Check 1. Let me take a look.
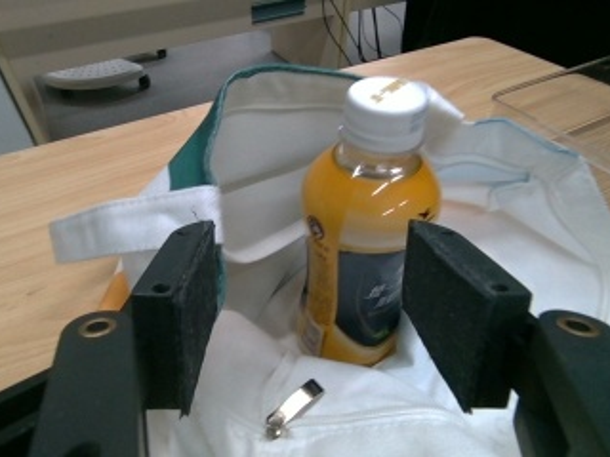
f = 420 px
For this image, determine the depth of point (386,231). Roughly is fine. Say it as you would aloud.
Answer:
seventeen centimetres
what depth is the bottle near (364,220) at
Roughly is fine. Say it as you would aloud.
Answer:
sixteen centimetres
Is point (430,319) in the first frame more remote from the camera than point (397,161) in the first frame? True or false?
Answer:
false
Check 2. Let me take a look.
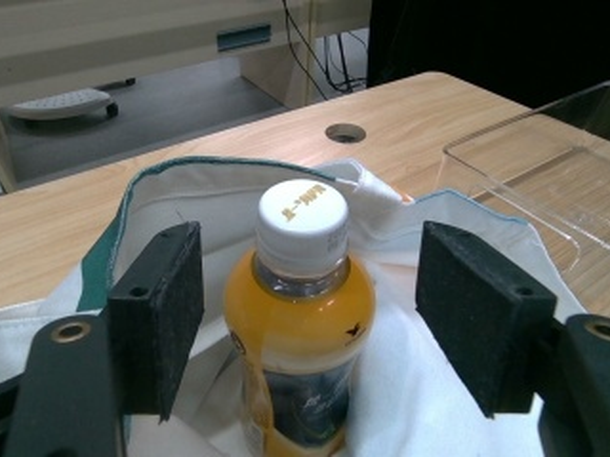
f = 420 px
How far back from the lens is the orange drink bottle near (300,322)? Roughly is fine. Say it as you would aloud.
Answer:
fourteen centimetres
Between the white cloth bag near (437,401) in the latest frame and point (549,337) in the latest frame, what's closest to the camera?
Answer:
point (549,337) in the latest frame
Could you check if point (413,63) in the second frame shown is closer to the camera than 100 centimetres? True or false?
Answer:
false
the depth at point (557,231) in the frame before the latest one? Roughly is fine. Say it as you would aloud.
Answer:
twenty-nine centimetres
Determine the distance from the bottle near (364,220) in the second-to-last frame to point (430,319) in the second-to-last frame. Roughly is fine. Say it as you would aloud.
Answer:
eight centimetres
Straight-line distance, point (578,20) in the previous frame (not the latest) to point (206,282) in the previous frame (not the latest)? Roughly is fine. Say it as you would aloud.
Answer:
one hundred sixty-two centimetres
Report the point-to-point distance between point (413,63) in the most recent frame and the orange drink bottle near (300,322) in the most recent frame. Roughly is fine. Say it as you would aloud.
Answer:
one hundred fifty-four centimetres
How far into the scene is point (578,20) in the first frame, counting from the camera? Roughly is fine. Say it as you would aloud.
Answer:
one hundred thirty-one centimetres
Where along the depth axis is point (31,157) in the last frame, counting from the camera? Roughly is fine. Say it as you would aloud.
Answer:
one hundred fifty-two centimetres
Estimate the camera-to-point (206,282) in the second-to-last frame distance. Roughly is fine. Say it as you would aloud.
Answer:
nine centimetres
